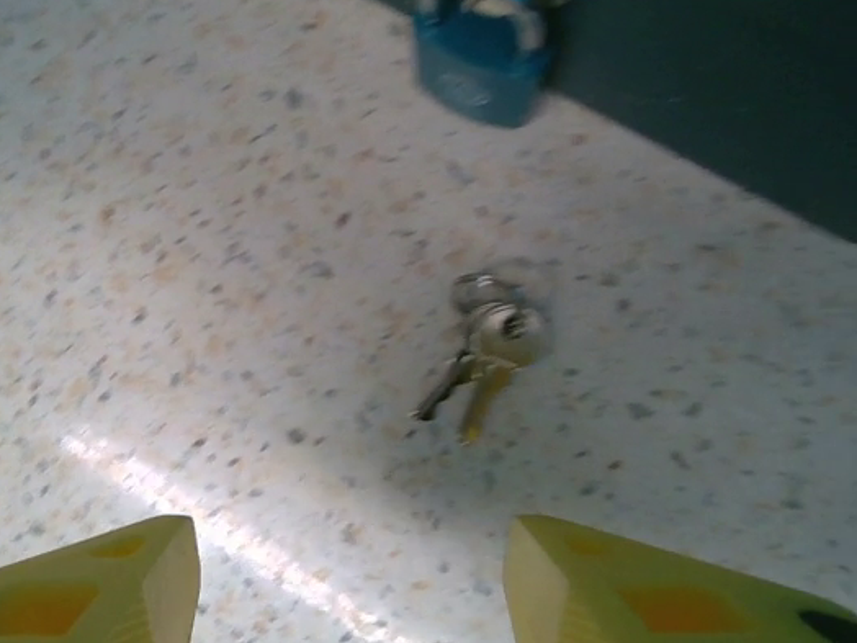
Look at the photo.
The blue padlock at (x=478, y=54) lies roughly 8.2 centimetres from the fingertips.
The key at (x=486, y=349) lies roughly 5.5 centimetres from the fingertips.
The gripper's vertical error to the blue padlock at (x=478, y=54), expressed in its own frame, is 6.3 centimetres up.
